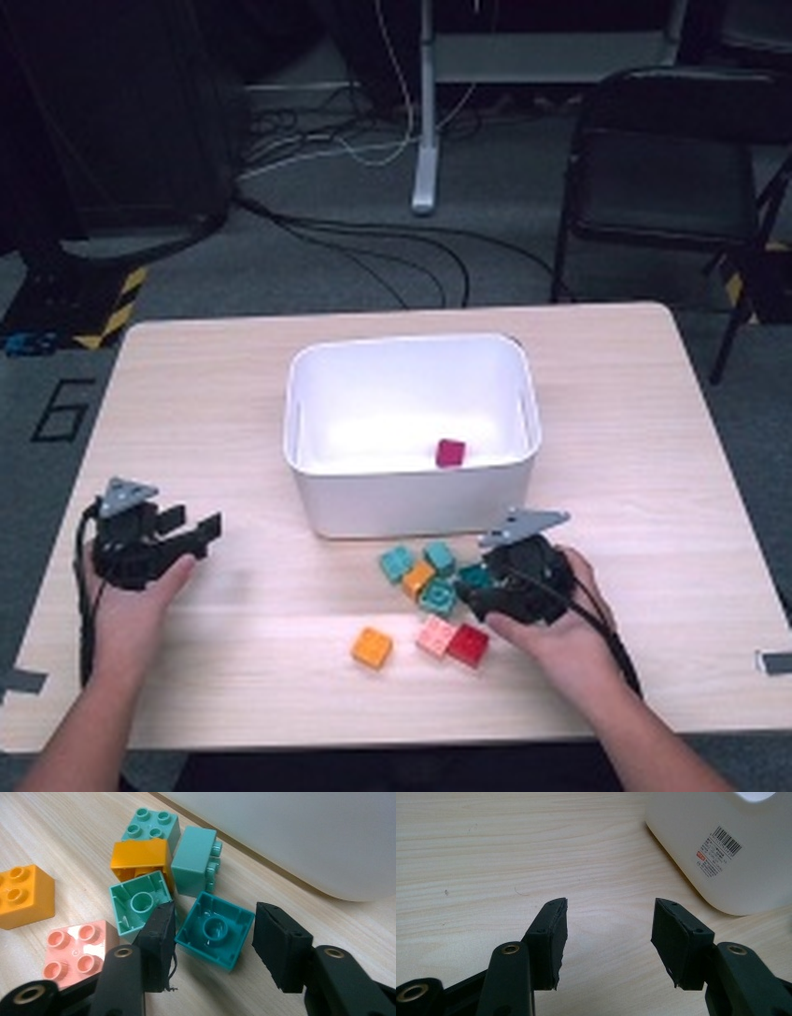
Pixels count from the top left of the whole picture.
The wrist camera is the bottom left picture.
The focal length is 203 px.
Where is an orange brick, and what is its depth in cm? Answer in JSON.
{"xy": [22, 895], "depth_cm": 11.7}
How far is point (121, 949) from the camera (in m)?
0.068
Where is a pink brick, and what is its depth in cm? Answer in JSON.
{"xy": [77, 951], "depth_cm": 10.5}
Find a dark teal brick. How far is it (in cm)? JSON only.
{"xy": [215, 932], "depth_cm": 10.1}
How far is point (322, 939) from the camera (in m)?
0.120
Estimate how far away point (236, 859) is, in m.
0.148
